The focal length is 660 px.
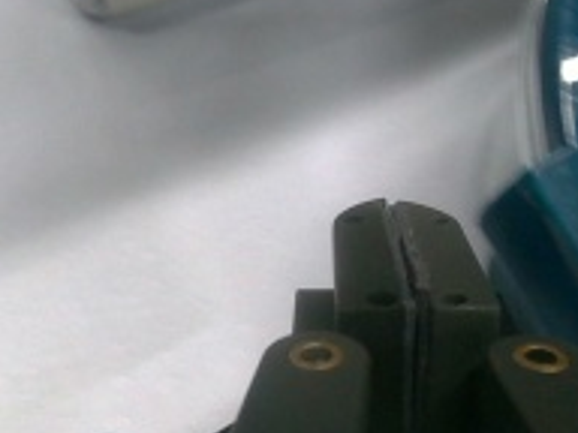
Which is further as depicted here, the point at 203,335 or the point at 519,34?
the point at 519,34

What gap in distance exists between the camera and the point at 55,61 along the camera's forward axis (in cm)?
16.3

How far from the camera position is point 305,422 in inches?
2.56

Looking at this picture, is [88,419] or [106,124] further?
[106,124]

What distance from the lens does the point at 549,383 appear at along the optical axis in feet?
0.225

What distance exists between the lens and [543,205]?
0.288ft

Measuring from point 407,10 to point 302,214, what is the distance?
0.217 feet

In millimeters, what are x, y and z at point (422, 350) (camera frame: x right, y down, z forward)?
(17, 17, 81)

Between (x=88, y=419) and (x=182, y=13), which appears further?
(x=182, y=13)

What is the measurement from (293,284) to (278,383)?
0.257 ft

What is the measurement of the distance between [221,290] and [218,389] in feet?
0.073

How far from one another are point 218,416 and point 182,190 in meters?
0.052

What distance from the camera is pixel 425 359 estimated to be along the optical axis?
3.16 inches

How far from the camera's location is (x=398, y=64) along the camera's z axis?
0.173m

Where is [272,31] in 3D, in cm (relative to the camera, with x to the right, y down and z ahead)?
(-0.4, -4.7, 17.2)

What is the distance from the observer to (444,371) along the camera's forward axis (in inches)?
3.14

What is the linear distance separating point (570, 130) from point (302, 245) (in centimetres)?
7.5

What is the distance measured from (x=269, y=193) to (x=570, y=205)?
0.082 m

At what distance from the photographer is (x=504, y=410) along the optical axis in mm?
68

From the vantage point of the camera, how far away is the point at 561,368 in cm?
7.1

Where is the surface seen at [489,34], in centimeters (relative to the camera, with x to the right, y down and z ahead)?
(5.5, -5.0, 17.9)
